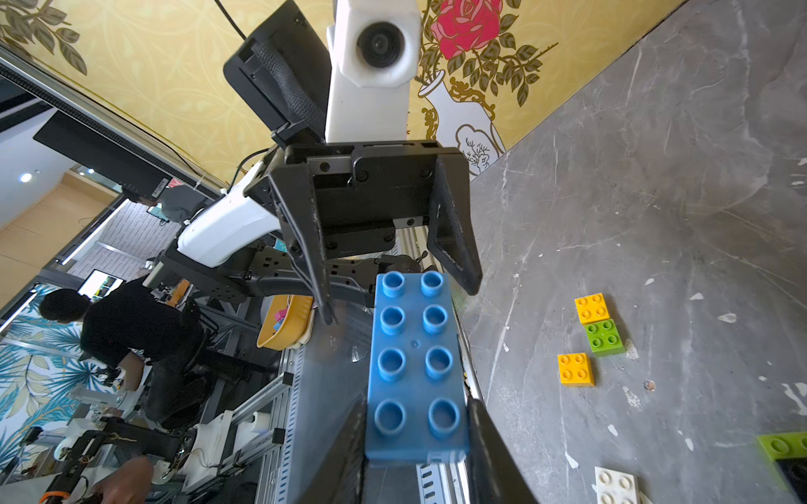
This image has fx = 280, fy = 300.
**Would a 7.6 cm slot accommodate the blue brick at 415,357 widthwise? (yes/no)**
yes

**Depth-wise, which is further back, the blue brick at 415,357 or the white brick at 616,484?**
the white brick

**Give me the range from the camera to the yellow brick at 592,308.**
35.2 cm

